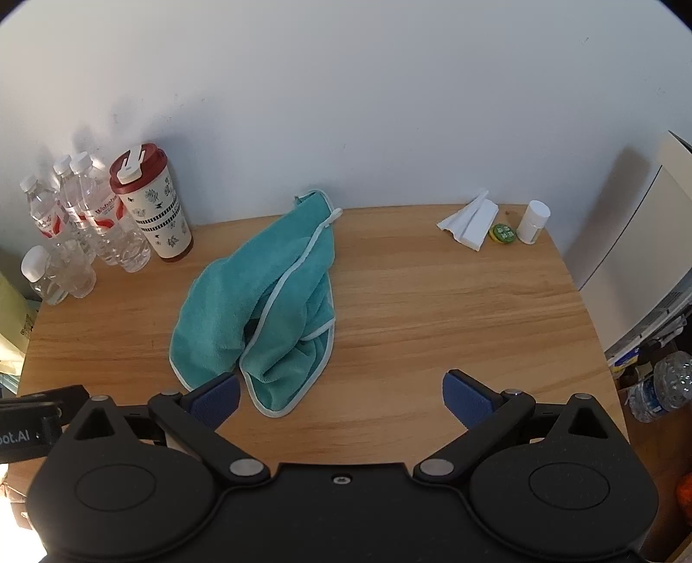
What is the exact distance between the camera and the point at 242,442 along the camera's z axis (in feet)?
1.09

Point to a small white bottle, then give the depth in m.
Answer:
[534, 222], 0.433 m

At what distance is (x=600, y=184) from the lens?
462 mm

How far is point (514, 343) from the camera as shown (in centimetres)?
39.4

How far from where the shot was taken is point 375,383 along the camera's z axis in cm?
37.4

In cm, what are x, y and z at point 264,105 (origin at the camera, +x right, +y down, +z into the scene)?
(-10.2, -24.0, 33.4)

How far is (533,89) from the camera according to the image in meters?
0.32

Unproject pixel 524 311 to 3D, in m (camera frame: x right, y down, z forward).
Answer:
(0.257, 0.015, 0.417)

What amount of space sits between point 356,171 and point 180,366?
13.57 inches

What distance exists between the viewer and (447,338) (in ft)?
1.32

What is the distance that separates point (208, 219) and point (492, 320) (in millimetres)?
461

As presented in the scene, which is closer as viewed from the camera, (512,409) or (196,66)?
(512,409)

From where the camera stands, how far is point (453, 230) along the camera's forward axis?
473 mm

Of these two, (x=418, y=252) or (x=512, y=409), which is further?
(x=418, y=252)

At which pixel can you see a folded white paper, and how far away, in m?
(473, 227), 0.465 m

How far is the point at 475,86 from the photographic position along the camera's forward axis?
1.057 feet

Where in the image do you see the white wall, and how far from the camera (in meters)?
(346, 108), 0.350 meters

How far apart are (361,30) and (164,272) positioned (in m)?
0.44

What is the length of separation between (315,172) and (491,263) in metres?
0.30

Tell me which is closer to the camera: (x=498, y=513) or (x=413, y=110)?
(x=498, y=513)
